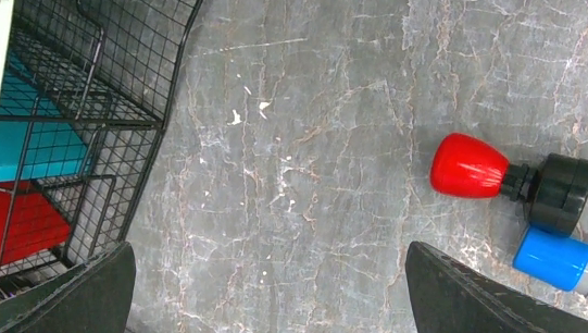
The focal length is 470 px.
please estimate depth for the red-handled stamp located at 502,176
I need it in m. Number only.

0.252

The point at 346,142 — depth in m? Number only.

0.317

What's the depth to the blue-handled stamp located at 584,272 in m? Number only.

0.239

